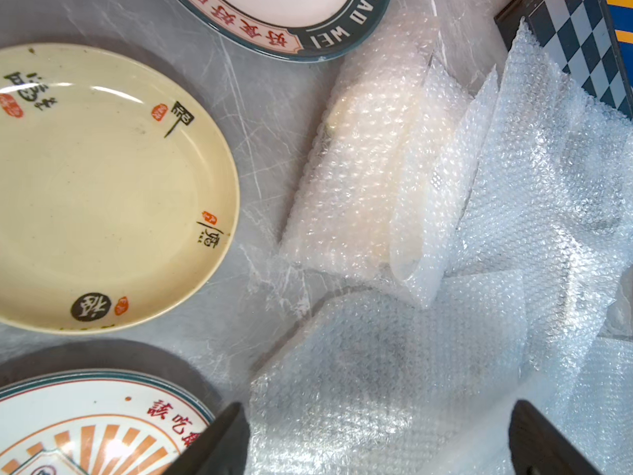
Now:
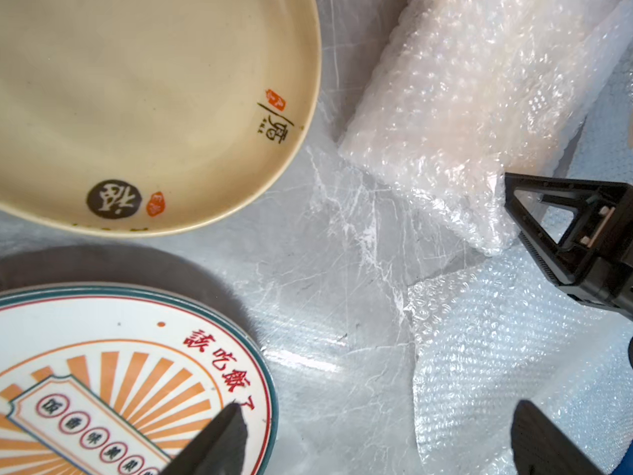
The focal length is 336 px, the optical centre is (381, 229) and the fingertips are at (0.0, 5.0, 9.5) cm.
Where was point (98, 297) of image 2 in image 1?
[79, 381]
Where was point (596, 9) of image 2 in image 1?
[454, 111]
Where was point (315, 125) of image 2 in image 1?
[245, 228]
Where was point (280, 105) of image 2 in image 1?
[213, 221]
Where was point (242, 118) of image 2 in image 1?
[185, 234]
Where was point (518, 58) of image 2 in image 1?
[411, 154]
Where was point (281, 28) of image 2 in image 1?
[205, 171]
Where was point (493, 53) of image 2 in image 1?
[390, 157]
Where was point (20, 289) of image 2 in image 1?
[22, 381]
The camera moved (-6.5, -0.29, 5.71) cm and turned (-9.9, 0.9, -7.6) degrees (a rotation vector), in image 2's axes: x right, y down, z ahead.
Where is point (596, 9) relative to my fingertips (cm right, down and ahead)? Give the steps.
Same point in image 1: (454, 111)
Lens distortion: small
Without the rotation = (454, 111) rotated by (9.9, -0.9, 7.6) degrees = (474, 53)
Parallax in x = 474 - 596 = -122 px
Pixels from centre = 474 - 381 = 93 px
Depth = (focal length * move right - pixels from centre * move ahead) / parallax = (336 * (-6.5) - 93 * 5.71) / (-122) = (-2184 - 531.03) / (-122) = -2715.03 / (-122) = 22.3 cm
Right of the camera ~ 14.4 cm
Down from the camera ~ -13.8 cm
Offset = (right, down, depth) - fingertips = (14.4, -13.8, 22.3) - (0.0, 5.0, 9.5) = (14.4, -18.8, 12.8) cm
Is that point where the fingertips would close? no
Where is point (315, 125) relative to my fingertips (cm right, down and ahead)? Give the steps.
Same point in image 1: (245, 228)
Lens distortion: small
Without the rotation = (245, 228) rotated by (9.9, -0.9, 7.6) degrees = (241, 150)
Parallax in x = 241 - 315 = -74 px
Pixels from centre = 241 - 381 = -140 px
Depth = (focal length * move right - pixels from centre * move ahead) / parallax = (336 * (-6.5) - (-140) * 5.71) / (-74) = (-2184 - (-799.4)) / (-74) = -1384.6 / (-74) = 18.7 cm
Right of the camera ~ -3.7 cm
Down from the camera ~ -5.4 cm
Offset = (right, down, depth) - fingertips = (-3.7, -5.4, 18.7) - (0.0, 5.0, 9.5) = (-3.7, -10.4, 9.2) cm
Is that point where the fingertips would close? no
